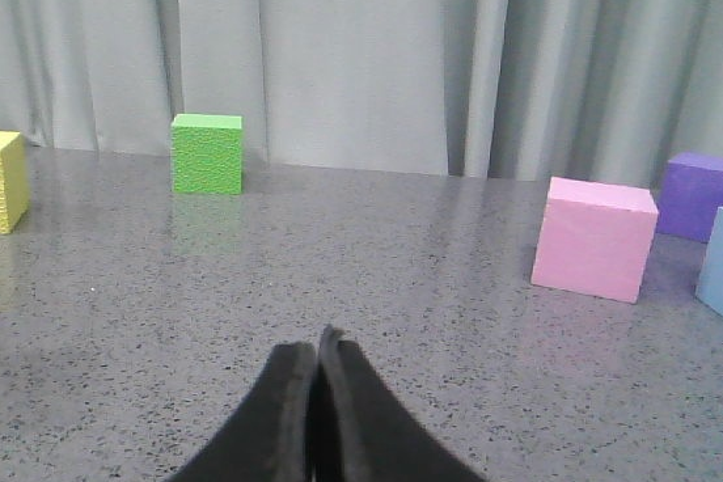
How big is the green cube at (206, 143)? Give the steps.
Real size ≈ 6.8 cm
Opposite edges: (206, 115), (206, 191)
Apparent size = 191 - 115 = 76 px
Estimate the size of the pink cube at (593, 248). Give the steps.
Real size ≈ 7.6 cm
Opposite edges: (585, 294), (606, 184)
Apparent size = √((606 - 585)² + (294 - 184)²) = 112 px
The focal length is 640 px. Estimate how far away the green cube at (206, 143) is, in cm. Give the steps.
Depth = focal length × real size / apparent size = 640 × 6.8 / 76 = 57.3 cm
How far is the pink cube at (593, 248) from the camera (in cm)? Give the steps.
Depth = focal length × real size / apparent size = 640 × 7.6 / 112 = 43.4 cm
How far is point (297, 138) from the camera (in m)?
0.70
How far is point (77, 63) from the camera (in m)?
0.68
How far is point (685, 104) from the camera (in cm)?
69.6
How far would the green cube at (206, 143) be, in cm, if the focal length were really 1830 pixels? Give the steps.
Depth = focal length × real size / apparent size = 1830 × 6.8 / 76 = 163.7 cm
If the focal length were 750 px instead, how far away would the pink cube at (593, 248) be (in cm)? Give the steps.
Depth = focal length × real size / apparent size = 750 × 7.6 / 112 = 50.9 cm
